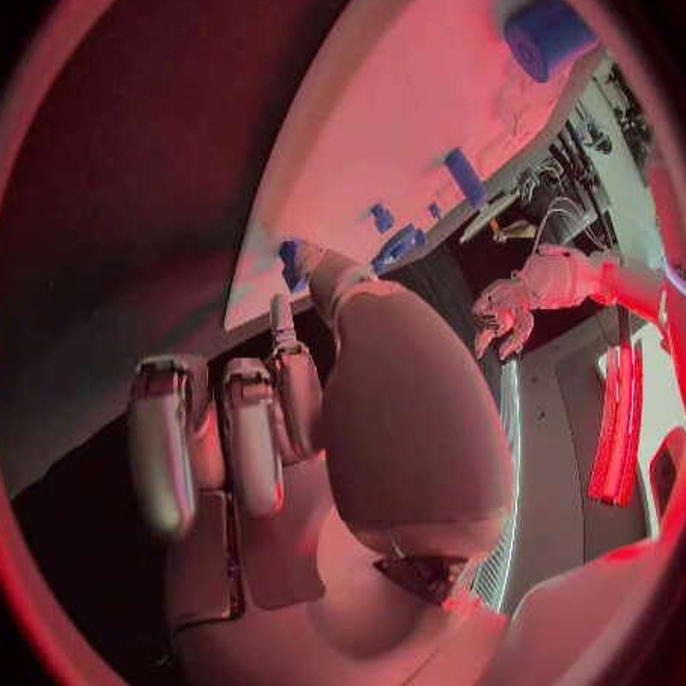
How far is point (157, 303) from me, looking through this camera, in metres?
0.087 m
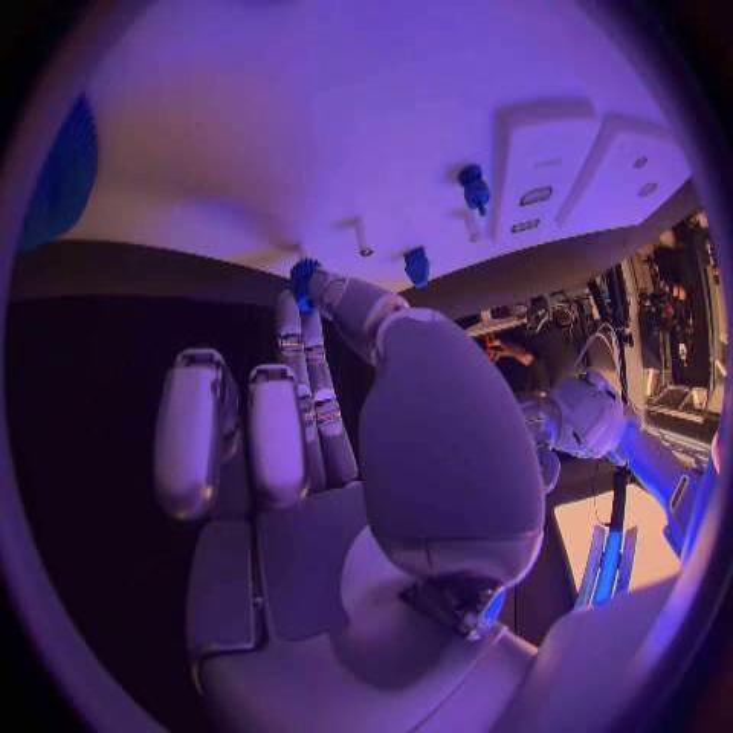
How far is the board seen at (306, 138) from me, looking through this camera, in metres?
0.059 m
